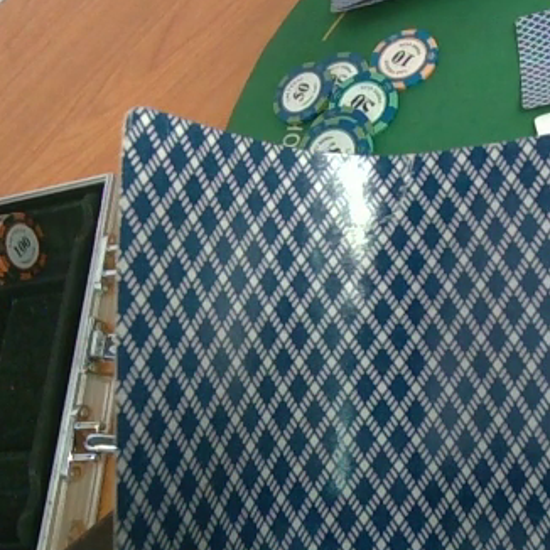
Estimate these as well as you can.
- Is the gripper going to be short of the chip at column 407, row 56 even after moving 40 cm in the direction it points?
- No.
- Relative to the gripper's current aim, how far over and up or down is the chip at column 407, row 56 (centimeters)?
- 1.8 cm right; 1.9 cm up.
